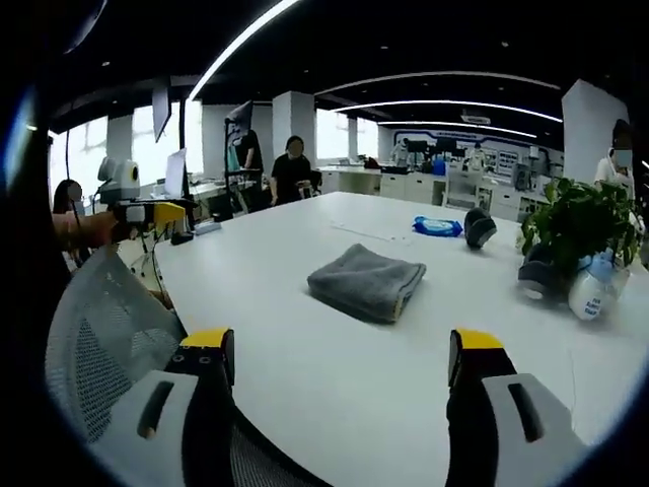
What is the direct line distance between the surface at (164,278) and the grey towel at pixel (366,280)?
0.50 metres
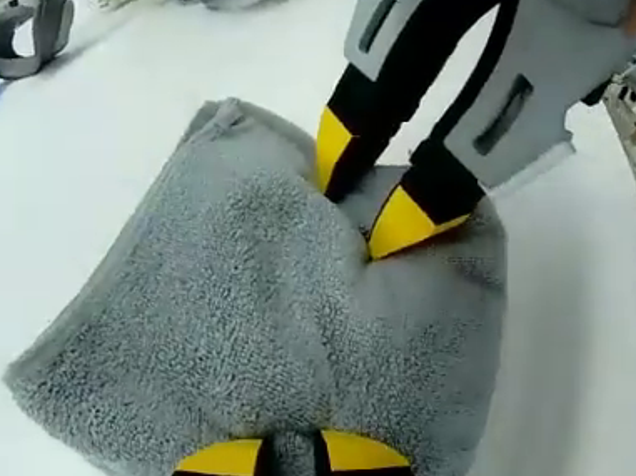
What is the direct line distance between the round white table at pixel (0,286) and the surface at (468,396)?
0.26 metres
